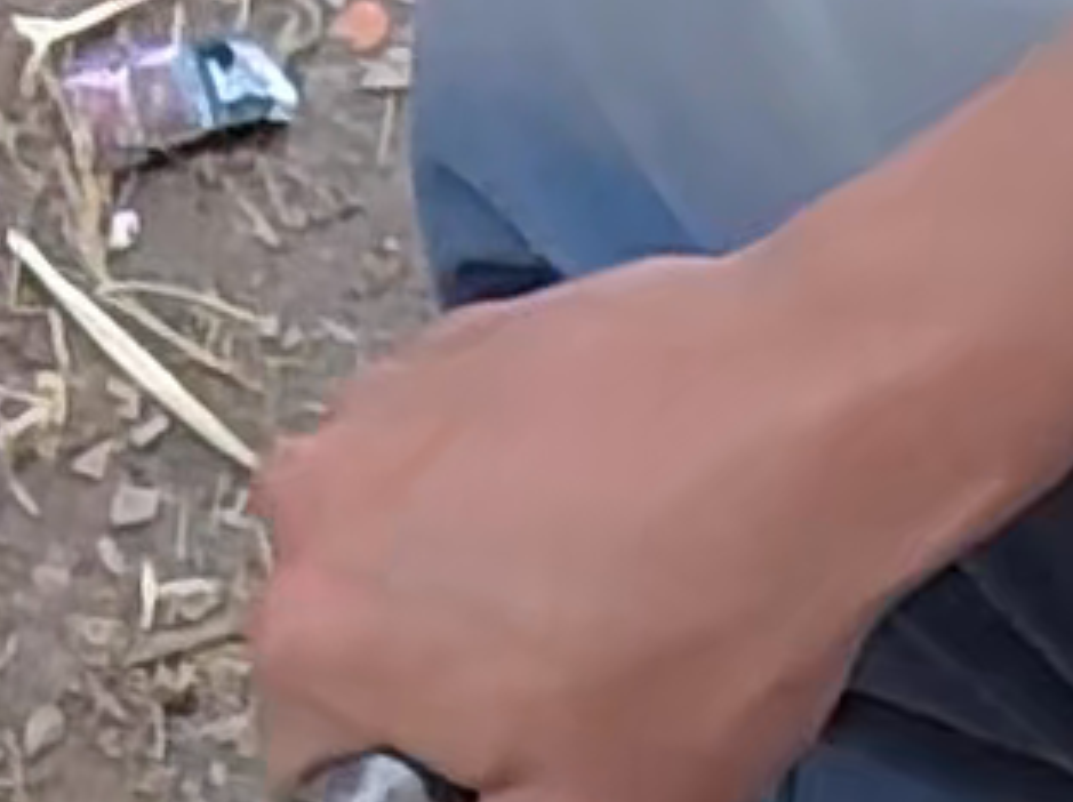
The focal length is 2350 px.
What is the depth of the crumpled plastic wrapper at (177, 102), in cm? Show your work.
Edges: (64, 106), (293, 79)
Actual span ~ 11.7 cm
Apparent span = sqrt((293 - 64)**2 + (106 - 79)**2) = 231 px
Depth = focal length * actual span / apparent span = 2350 * 11.7 / 231 = 119.0 cm
